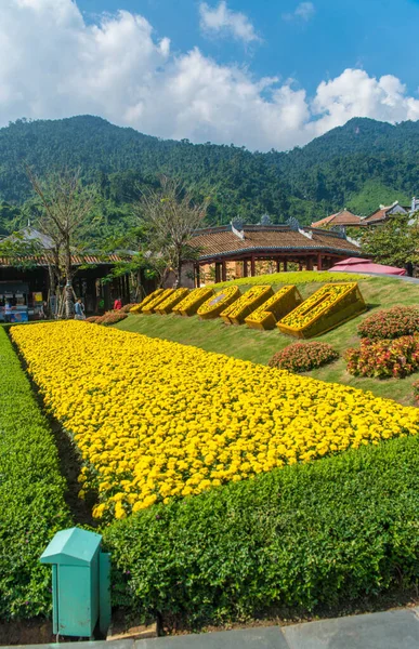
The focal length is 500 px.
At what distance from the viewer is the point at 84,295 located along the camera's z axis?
97.2 ft

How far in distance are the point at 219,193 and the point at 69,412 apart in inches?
2236

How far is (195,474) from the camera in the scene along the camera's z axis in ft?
11.8

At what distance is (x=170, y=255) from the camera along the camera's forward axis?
75.0ft

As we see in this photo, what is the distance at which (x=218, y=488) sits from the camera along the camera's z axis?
3.39 meters

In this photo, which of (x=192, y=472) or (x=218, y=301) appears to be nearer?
(x=192, y=472)

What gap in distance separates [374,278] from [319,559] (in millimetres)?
9483

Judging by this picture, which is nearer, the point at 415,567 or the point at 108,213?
the point at 415,567

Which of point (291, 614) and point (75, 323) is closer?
point (291, 614)

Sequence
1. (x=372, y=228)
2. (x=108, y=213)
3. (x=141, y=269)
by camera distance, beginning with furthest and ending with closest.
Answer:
(x=108, y=213), (x=372, y=228), (x=141, y=269)

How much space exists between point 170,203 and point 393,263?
39.1ft

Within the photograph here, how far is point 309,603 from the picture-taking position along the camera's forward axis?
2.70 meters

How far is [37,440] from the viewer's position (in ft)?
14.9

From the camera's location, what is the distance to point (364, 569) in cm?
272

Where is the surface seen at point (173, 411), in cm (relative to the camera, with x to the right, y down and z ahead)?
(-39, 94, 541)

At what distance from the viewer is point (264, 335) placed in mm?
10547

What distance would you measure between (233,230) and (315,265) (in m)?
6.52

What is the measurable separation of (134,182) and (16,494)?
2255 inches

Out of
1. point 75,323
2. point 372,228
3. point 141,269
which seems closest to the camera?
point 75,323

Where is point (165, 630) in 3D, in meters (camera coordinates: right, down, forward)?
(-0.24, 1.64, 2.68)

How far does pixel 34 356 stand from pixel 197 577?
8409 millimetres

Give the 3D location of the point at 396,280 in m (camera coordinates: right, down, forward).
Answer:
(4.03, -0.94, 10.79)

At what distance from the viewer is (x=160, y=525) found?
9.50ft
